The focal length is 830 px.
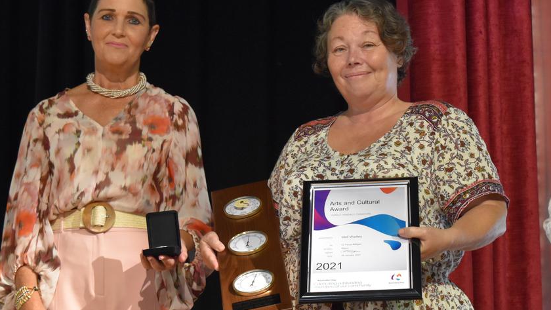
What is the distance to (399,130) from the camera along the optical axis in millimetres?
2175

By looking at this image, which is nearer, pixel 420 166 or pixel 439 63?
pixel 420 166

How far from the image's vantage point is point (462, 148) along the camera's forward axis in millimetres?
2103

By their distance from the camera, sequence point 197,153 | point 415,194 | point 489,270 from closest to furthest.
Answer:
point 415,194 < point 197,153 < point 489,270

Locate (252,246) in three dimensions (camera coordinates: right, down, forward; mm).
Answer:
(-57, 225, 2061)

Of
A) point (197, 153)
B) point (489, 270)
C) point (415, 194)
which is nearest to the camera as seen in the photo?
point (415, 194)

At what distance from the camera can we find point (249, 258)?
2048 millimetres

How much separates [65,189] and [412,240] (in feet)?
3.14

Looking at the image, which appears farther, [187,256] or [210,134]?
[210,134]

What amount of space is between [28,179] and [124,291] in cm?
42

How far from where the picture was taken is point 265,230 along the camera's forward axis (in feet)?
6.85

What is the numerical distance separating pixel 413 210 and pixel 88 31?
3.91 feet

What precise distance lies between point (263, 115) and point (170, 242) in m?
1.57

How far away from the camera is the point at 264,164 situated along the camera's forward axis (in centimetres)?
352

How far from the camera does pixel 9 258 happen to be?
7.35 ft

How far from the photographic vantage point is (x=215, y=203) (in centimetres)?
217

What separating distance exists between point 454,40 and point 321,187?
1.42 m

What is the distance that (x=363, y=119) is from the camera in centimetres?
231

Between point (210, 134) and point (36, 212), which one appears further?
point (210, 134)

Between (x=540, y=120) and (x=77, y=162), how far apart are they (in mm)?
1725

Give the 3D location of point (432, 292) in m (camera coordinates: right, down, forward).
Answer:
(0.39, 0.34, 2.05)

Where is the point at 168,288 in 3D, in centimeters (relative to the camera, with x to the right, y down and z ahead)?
(-29, 36, 226)

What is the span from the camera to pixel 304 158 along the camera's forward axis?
7.54 feet
